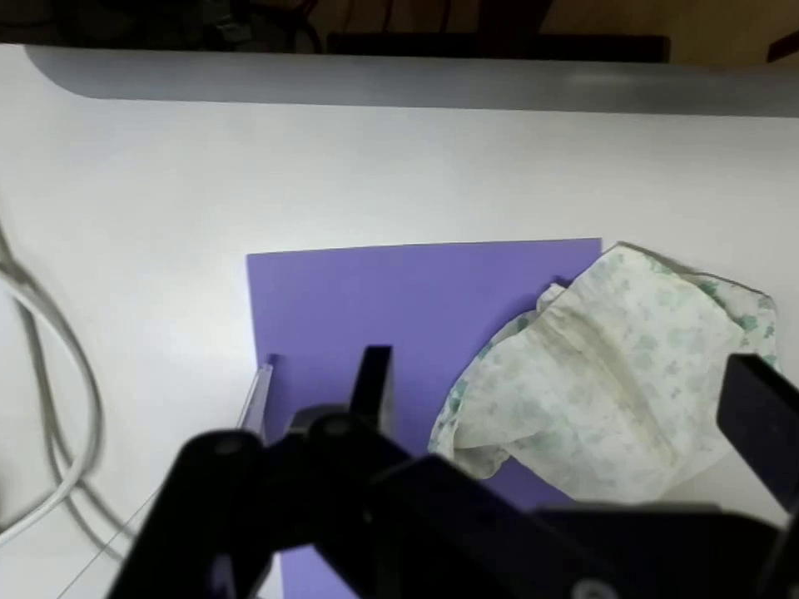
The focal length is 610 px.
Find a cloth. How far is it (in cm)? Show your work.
Location: (585, 396)
Edges: (569, 495), (653, 256)
Size in pixels = sqrt((653 - 569)**2 + (495 - 256)**2) = 253 px
True size ~ 18.7 cm
Distance = focal length * true size / size in pixels = 610 * 18.7 / 253 = 45.1 cm
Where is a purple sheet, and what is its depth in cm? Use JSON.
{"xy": [419, 298], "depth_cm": 44.9}
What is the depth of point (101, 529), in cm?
49.1
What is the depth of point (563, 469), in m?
0.46
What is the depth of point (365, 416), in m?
0.12
